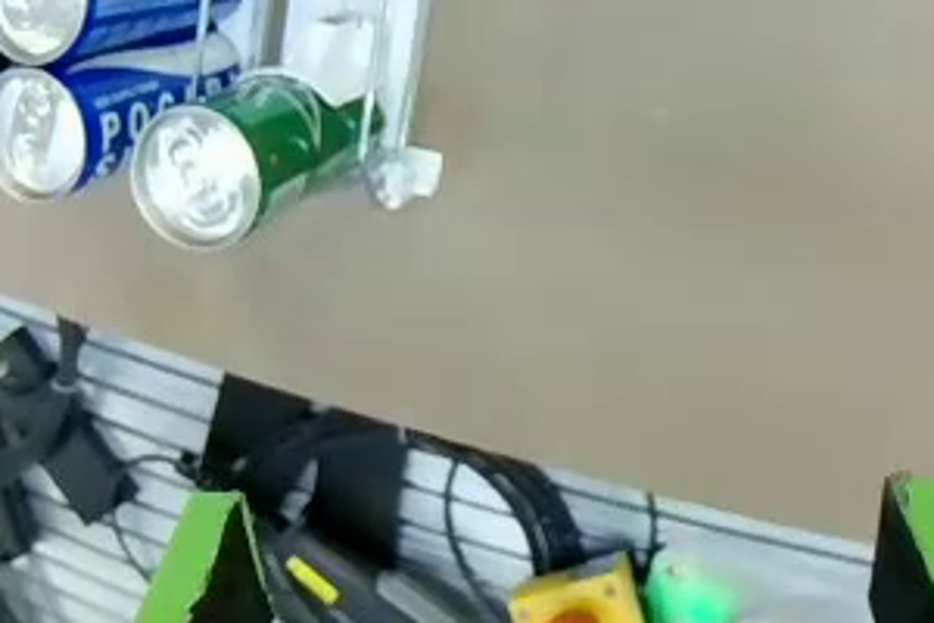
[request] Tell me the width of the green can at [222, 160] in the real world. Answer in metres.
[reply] 0.044 metres or so.
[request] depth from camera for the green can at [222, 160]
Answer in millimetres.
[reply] That's 374 millimetres.
